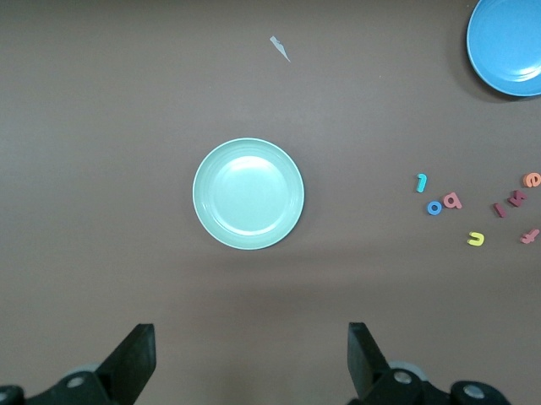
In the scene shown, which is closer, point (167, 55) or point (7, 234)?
point (167, 55)

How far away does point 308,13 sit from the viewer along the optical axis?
0.57 m

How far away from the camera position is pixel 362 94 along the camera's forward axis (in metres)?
0.58

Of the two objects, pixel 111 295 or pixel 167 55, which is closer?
pixel 167 55

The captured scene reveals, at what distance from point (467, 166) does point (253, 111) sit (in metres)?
0.39

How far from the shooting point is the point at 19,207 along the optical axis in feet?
2.06

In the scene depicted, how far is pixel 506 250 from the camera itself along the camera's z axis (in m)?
0.59

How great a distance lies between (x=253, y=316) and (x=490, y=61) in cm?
61.9

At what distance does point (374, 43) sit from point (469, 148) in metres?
0.25

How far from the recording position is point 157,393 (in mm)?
649

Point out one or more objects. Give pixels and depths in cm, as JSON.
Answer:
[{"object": "green plate", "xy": [247, 194], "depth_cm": 59.7}, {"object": "blue plate", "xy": [507, 43], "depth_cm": 55.0}]

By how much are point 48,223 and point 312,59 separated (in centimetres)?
58.5

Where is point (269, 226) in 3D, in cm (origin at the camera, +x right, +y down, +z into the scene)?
(-0.7, 3.7, 59.8)

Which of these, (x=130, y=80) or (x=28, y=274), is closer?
(x=130, y=80)

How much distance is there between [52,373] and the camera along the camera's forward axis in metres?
0.66

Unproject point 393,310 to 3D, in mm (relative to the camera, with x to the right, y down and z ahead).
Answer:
(225, 196, 609)

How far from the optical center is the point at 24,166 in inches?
24.43

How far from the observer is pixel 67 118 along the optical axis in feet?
1.99
